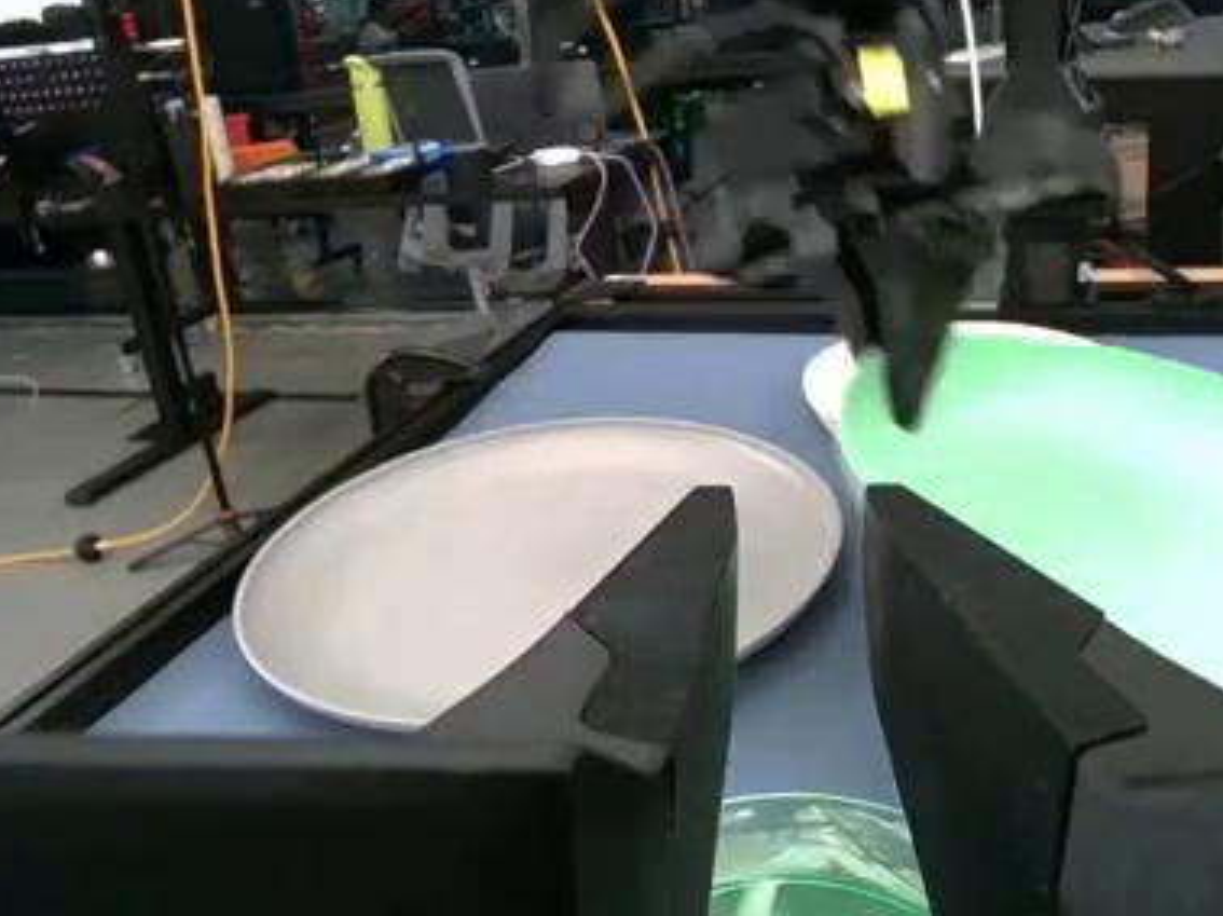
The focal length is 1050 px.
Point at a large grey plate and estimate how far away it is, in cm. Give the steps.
Location: (422, 574)
Opposite edges: (238, 627), (832, 497)
Size in pixels = √((832 − 238)² + (627 − 497)²) = 608 px
Actual size ≈ 26.0 cm
Depth = focal length × actual size / size in pixels = 1050 × 26.0 / 608 = 44.9 cm
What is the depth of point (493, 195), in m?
2.212
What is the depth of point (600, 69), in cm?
253.1
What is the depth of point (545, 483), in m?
0.539
